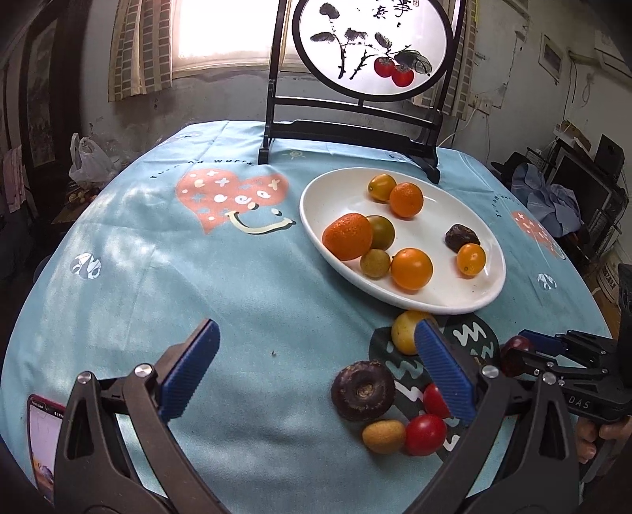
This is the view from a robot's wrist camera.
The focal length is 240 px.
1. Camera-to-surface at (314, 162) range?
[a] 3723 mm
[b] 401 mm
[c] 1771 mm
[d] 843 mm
b
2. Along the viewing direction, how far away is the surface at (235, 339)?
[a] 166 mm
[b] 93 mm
a
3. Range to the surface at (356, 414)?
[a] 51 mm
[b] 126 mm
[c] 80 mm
b
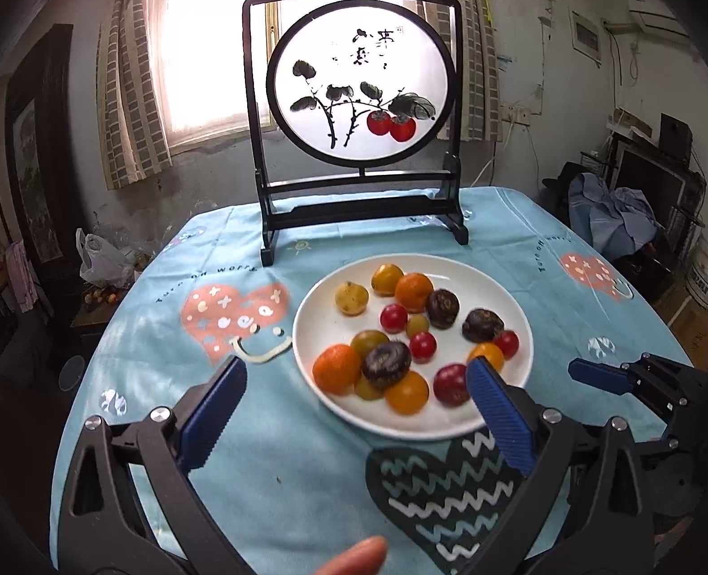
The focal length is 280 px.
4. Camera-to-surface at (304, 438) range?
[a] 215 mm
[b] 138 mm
a
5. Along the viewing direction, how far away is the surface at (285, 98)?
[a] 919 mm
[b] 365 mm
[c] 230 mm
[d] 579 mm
b
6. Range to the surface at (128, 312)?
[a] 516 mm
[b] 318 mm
b
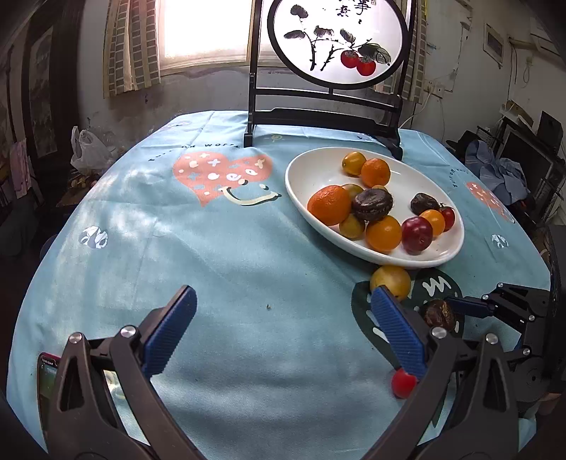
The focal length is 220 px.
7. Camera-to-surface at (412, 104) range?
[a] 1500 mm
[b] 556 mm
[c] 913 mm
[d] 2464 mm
c
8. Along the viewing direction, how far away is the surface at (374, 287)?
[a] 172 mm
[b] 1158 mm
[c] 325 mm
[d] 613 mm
a
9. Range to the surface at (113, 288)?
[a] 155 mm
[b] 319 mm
a
